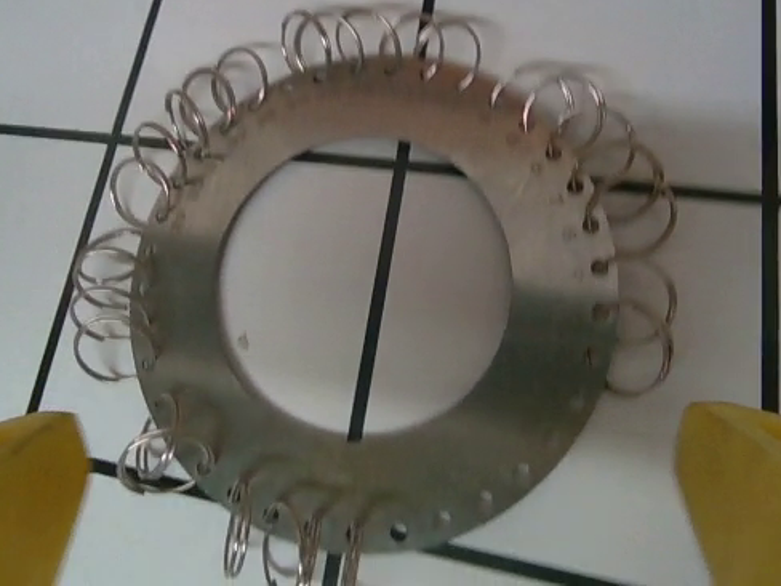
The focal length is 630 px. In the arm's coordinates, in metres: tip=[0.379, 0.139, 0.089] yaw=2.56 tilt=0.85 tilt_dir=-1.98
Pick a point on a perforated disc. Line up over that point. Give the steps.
Perforated disc: at (431, 481)
Where the gripper would land: (434, 446)
Error right in the image ≈ -0.001 m
Error up in the image ≈ -0.008 m
Image right, in the arm's axes = (cos(yaw), sin(yaw)) = (cos(2.56), sin(2.56)) = (-0.836, 0.549)
Image up, in the arm's axes = (-sin(yaw), cos(yaw)) = (-0.549, -0.836)
Move = error right × image right + error up × image up = -0.001 × (-0.836, 0.549) + (-0.008) × (-0.549, -0.836) = (0.005, 0.006) m
New position = tip + move = (0.379, 0.139) + (0.005, 0.006) = (0.384, 0.145) m
Length of the move = √(0.005² + 0.006²) = 0.008 m
Already lined up (within 0.02 m)? 0.008 < 0.02, so yes
